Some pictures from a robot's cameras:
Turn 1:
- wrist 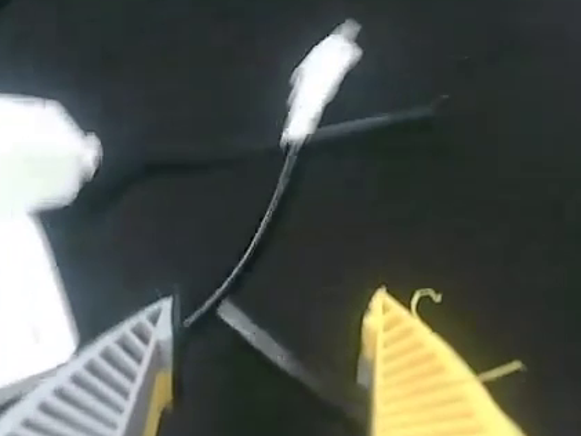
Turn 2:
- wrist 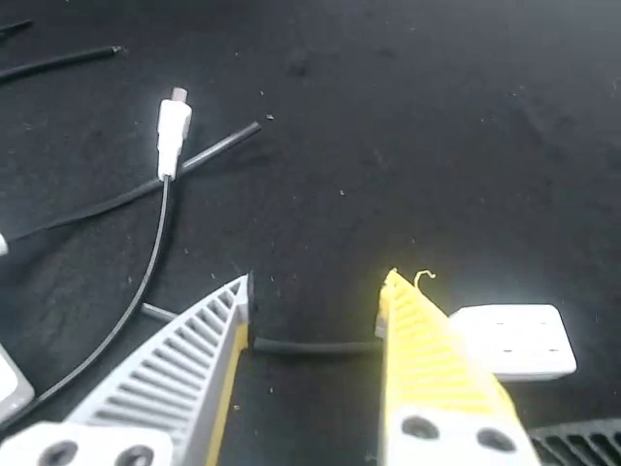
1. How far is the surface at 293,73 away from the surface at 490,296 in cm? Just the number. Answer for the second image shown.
18.1
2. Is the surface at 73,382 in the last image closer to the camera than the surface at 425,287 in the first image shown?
yes
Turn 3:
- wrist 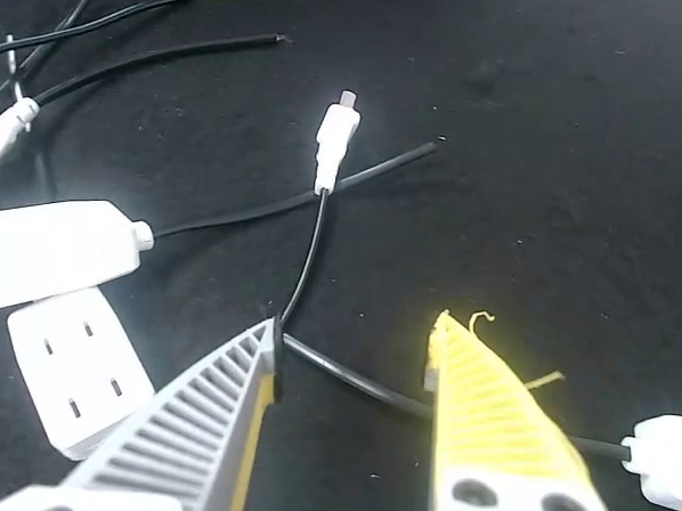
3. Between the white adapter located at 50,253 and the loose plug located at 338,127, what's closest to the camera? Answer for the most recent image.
white adapter
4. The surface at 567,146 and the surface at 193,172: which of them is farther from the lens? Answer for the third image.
surface at 567,146
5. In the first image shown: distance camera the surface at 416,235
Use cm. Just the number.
24.2
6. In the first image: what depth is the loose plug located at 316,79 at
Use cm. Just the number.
24.0
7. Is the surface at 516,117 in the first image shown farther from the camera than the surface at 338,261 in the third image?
yes
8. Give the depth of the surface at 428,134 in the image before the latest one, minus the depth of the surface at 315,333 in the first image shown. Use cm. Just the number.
6.7
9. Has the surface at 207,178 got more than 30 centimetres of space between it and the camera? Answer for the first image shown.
no
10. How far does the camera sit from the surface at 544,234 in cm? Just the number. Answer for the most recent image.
24.0
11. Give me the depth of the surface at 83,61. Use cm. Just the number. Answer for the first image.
22.6
